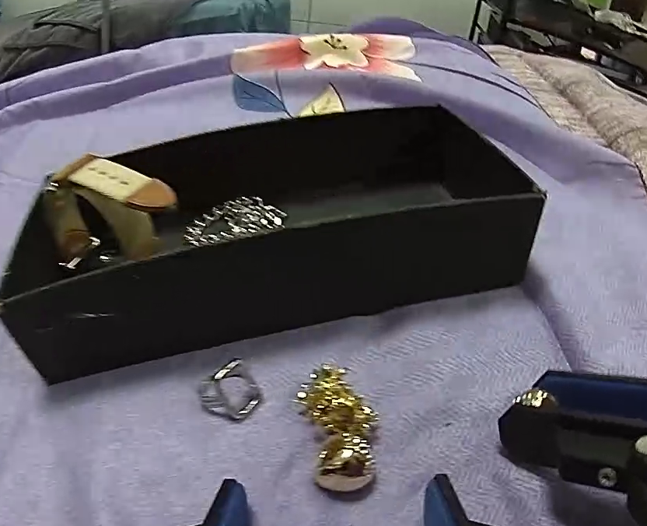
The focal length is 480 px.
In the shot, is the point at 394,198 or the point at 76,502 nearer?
the point at 76,502

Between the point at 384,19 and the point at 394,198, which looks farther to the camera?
the point at 384,19

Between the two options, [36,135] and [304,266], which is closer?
[304,266]

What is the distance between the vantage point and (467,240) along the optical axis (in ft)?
0.539

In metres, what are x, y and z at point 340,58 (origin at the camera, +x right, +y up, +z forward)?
(0.014, 0.187, 0.405)

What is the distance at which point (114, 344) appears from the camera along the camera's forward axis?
0.153m

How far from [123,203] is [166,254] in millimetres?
29

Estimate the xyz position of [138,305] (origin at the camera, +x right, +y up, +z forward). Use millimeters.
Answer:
(-60, -12, 147)

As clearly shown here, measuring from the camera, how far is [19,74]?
758mm

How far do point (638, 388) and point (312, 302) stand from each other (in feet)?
0.362

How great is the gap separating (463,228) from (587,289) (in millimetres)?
66

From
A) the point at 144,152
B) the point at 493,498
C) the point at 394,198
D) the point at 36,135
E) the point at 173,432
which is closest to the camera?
the point at 493,498

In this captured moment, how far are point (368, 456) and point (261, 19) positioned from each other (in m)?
1.034

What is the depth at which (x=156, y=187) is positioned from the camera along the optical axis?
0.157 metres

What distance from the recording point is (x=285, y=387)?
151mm

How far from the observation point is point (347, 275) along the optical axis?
16.2 centimetres

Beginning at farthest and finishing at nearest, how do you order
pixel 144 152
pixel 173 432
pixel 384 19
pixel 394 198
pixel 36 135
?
pixel 384 19, pixel 36 135, pixel 394 198, pixel 144 152, pixel 173 432

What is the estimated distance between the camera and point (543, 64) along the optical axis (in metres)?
0.447

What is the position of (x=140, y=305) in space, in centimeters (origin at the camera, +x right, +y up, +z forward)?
(-6.0, -1.2, 14.7)

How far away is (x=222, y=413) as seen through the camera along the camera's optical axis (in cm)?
14.3

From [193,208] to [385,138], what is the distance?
10.1 cm

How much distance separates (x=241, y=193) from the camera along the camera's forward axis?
233mm

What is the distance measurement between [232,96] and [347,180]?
160mm
